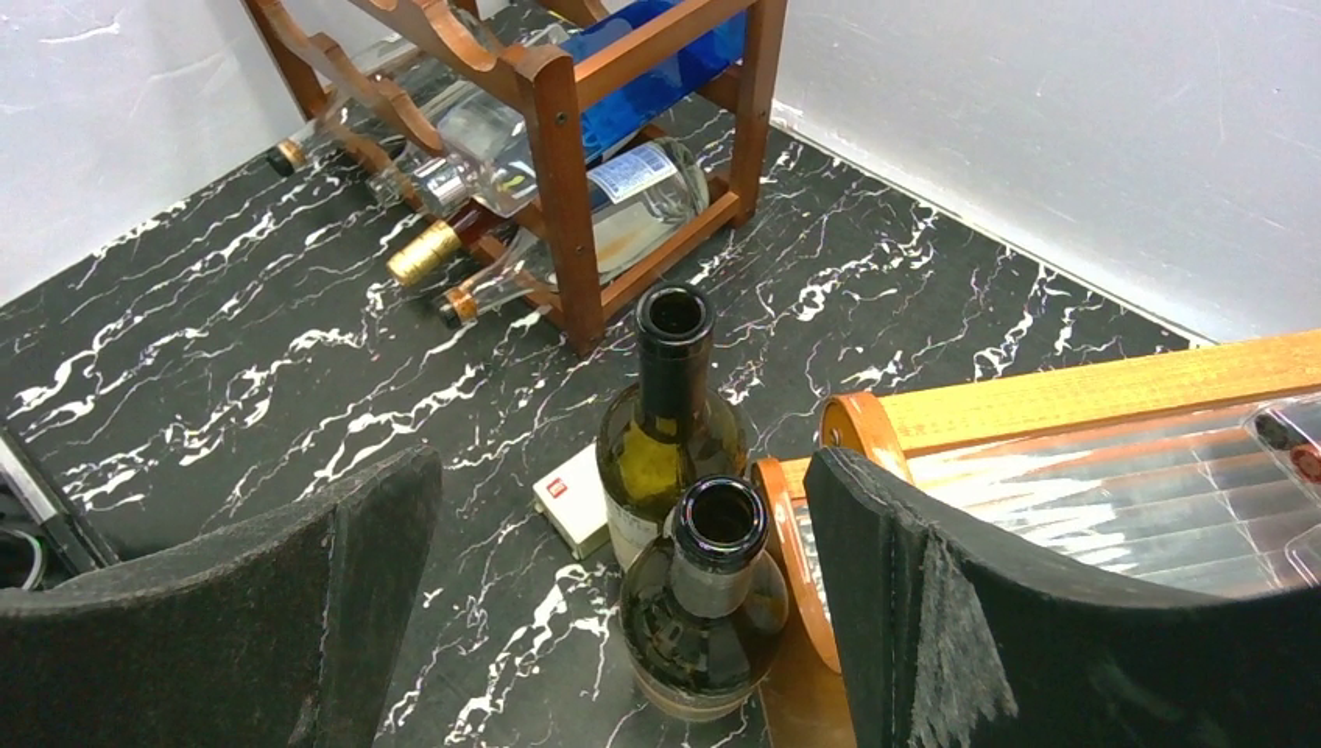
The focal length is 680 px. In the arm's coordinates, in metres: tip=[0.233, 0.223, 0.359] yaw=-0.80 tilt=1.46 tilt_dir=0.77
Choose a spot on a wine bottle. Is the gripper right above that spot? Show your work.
Wine bottle: at (703, 596)
Where the gripper would land: (650, 634)
Offset right in the image ≈ 0.021 m
Offset up in the image ≈ -0.002 m
Image right, in the arm's axes = (cos(yaw), sin(yaw)) = (cos(-0.80), sin(-0.80)) = (0.697, -0.717)
Image up, in the arm's axes = (-sin(yaw), cos(yaw)) = (0.717, 0.697)
Move = offset right × image right + offset up × image up = 0.021 × (0.697, -0.717) + (-0.002) × (0.717, 0.697) = (0.013, -0.016) m
New position = tip + move = (0.233, 0.223) + (0.013, -0.016) = (0.246, 0.207) m
Distance to move = √(0.013² + (-0.016)²) = 0.021 m
Lined up (within 0.02 m)? 0.021 ≥ 0.02, so no
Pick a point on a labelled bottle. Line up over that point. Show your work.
Labelled bottle: at (672, 437)
Where the gripper would land: (650, 634)
Offset right in the image ≈ 0.011 m
Offset up in the image ≈ 0.073 m
Image right, in the arm's axes = (cos(yaw), sin(yaw)) = (cos(-0.80), sin(-0.80)) = (0.697, -0.717)
Image up, in the arm's axes = (-sin(yaw), cos(yaw)) = (0.717, 0.697)
Move = offset right × image right + offset up × image up = 0.011 × (0.697, -0.717) + 0.073 × (0.717, 0.697) = (0.060, 0.043) m
New position = tip + move = (0.233, 0.223) + (0.060, 0.043) = (0.293, 0.266) m
Distance to move = √(0.060² + 0.043²) = 0.074 m
Lined up already (within 0.02 m)? 0.074 ≥ 0.02, so no
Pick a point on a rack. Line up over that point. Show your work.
Rack: at (530, 77)
Where the gripper would land: (650, 634)
Offset right in the image ≈ -0.059 m
Offset up in the image ≈ 0.261 m
Image right, in the arm's axes = (cos(yaw), sin(yaw)) = (cos(-0.80), sin(-0.80)) = (0.697, -0.717)
Image up, in the arm's axes = (-sin(yaw), cos(yaw)) = (0.717, 0.697)
Move = offset right × image right + offset up × image up = -0.059 × (0.697, -0.717) + 0.261 × (0.717, 0.697) = (0.146, 0.224) m
New position = tip + move = (0.233, 0.223) + (0.146, 0.224) = (0.379, 0.447) m
Distance to move = √(0.146² + 0.224²) = 0.267 m
Lined up already (within 0.02 m)? 0.267 ≥ 0.02, so no
